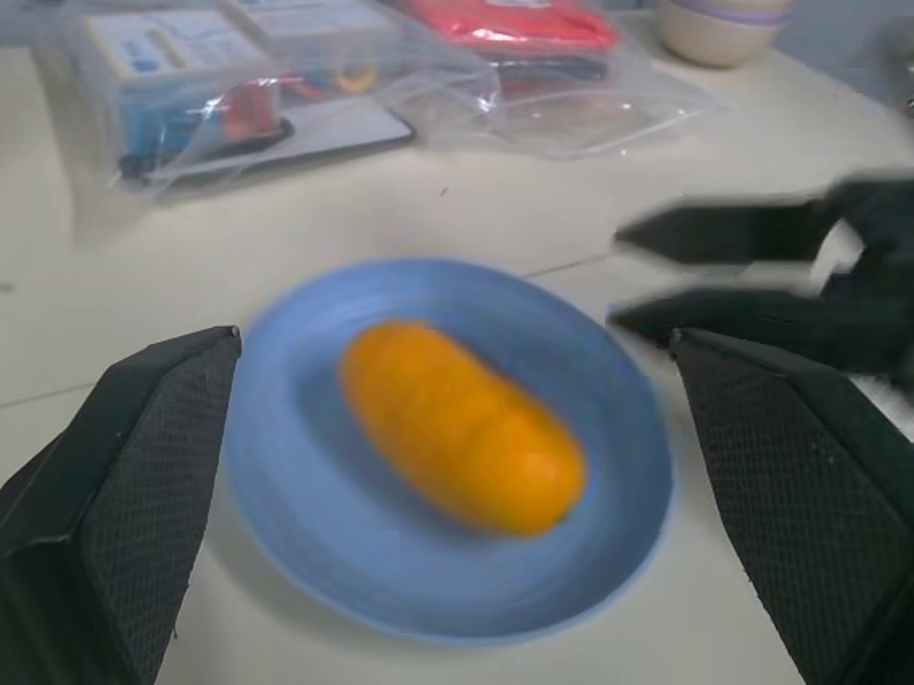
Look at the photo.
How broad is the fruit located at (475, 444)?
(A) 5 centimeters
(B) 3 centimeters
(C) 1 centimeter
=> (A) 5 centimeters
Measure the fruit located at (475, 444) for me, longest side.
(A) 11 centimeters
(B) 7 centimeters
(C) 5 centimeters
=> (A) 11 centimeters
